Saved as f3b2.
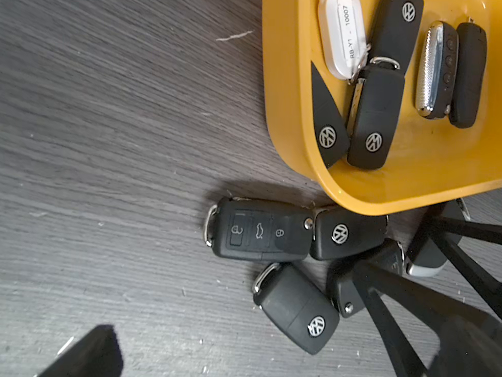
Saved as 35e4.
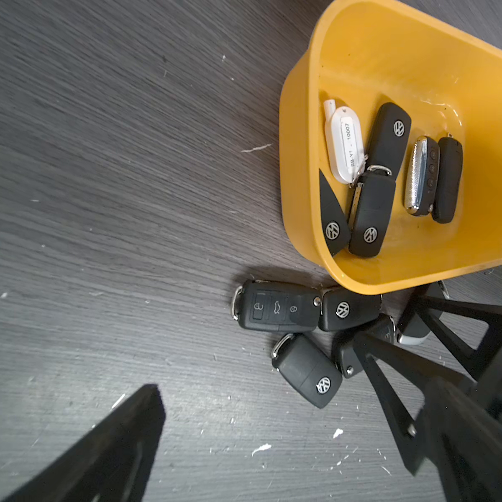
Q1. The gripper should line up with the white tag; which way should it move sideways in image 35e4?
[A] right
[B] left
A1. A

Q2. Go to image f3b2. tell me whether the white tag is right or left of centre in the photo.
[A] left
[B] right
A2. B

